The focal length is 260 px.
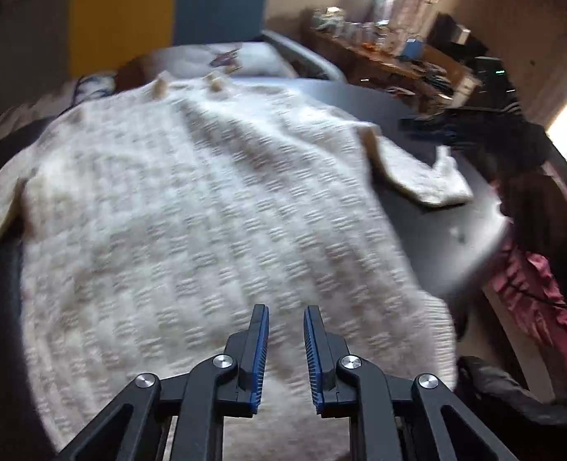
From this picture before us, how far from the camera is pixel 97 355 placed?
0.12 m

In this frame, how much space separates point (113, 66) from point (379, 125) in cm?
86.7

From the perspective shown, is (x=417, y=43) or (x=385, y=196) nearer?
(x=385, y=196)

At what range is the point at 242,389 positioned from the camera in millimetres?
67

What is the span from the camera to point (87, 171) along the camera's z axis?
198 mm

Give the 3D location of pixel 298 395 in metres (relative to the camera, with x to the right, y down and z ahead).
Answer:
(0.010, 0.103, 0.137)

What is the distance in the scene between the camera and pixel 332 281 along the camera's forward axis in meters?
0.18

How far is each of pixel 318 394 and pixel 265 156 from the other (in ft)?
0.73

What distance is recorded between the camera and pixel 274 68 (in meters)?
0.72

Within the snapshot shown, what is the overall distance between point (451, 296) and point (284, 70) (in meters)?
0.81

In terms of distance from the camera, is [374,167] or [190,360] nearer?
[190,360]

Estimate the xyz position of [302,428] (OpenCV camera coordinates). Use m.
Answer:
(0.012, 0.123, 0.124)

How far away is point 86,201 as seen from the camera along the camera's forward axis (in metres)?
0.18

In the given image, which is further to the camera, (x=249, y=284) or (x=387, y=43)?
(x=387, y=43)

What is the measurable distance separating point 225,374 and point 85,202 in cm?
20.6

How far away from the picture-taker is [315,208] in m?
0.21

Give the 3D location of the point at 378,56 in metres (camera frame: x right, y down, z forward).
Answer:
(0.454, -0.852, 0.967)

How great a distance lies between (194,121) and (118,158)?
102mm

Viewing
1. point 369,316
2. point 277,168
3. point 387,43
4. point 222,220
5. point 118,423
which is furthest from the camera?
point 387,43

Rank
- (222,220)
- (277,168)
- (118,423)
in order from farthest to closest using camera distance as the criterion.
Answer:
(277,168)
(222,220)
(118,423)

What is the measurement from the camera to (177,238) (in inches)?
7.31

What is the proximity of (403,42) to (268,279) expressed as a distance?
1566mm

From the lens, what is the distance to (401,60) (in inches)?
44.38
